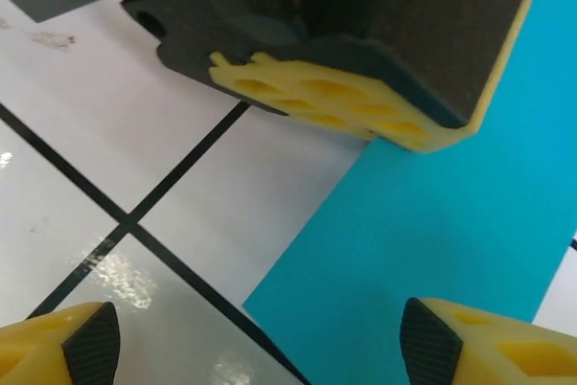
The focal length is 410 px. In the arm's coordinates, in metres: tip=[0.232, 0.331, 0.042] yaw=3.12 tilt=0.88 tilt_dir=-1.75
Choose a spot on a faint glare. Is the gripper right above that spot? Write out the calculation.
Faint glare: pixel (232, 380)
Where the gripper would land: (240, 328)
Error right in the picture: about -0.003 m
Error up in the picture: about -0.014 m
Picture right, in the arm's axes = (cos(yaw), sin(yaw)) = (cos(3.12), sin(3.12)) = (-1.000, 0.022)
Picture up, in the arm's axes = (-sin(yaw), cos(yaw)) = (-0.022, -1.000)
Move = error right * picture right + error up * picture up = -0.003 * (-1.000, 0.022) + (-0.014) * (-0.022, -1.000) = (0.003, 0.014) m
Target = tip + move = (0.232, 0.331) + (0.003, 0.014) = (0.235, 0.345) m
Distance to move = sqrt(0.003^2 + 0.014^2) = 0.014 m
Lined up (within 0.02 m)? 0.014 < 0.02, so yes
